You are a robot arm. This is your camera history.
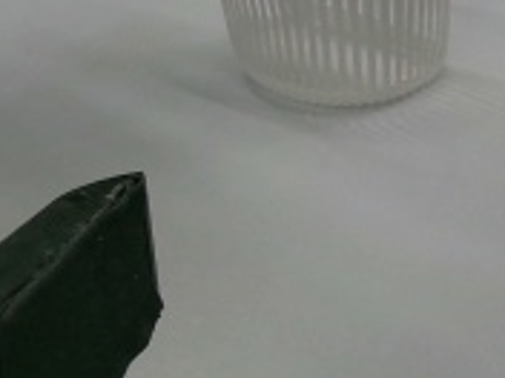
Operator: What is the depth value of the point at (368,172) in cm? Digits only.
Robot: 27.6
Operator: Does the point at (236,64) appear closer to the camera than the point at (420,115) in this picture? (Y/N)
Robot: N
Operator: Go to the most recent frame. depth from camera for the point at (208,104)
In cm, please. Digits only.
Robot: 34.9
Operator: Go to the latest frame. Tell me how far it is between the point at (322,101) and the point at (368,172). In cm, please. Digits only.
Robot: 5.8
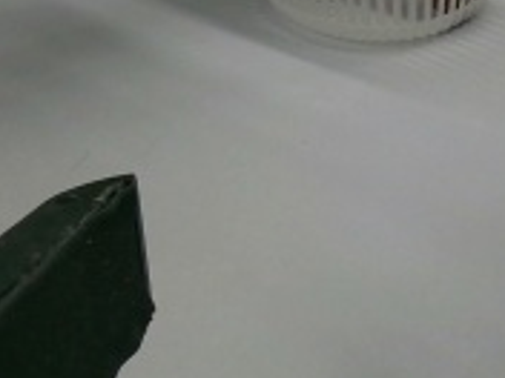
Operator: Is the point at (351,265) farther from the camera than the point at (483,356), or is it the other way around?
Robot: point at (351,265)
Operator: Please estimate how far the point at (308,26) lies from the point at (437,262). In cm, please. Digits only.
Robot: 16.0
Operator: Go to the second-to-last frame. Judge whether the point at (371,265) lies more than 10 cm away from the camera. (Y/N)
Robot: Y
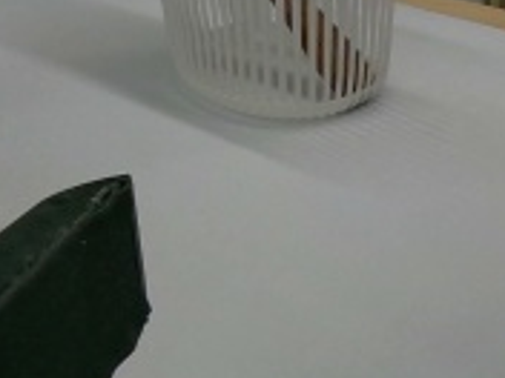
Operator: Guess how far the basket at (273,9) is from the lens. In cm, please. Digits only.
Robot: 28.7
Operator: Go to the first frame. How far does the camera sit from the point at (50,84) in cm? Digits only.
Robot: 39.7
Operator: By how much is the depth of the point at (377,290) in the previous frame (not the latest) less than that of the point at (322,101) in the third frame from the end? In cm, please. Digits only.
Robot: 12.8
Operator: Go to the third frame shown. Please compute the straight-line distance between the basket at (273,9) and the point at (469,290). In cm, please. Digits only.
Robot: 15.4
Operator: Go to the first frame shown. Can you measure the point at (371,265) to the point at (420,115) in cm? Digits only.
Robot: 10.6
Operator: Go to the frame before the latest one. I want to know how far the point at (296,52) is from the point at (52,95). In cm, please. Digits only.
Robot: 11.6
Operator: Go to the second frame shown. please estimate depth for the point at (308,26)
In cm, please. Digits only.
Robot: 30.9
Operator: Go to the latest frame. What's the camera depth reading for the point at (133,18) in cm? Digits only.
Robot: 45.5
